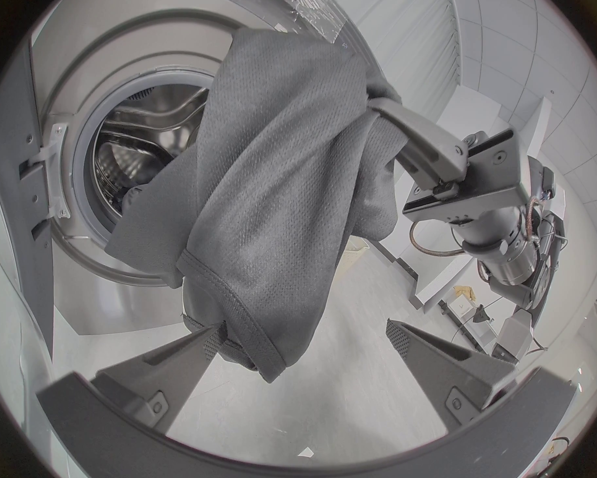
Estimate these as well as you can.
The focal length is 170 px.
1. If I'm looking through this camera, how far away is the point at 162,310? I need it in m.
0.349 m
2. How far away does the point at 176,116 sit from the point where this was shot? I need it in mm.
316 mm
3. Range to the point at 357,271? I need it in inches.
55.7 in
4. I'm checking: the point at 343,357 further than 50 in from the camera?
No
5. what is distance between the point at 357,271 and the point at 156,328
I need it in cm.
139.4 cm
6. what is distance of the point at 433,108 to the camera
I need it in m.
1.338 m
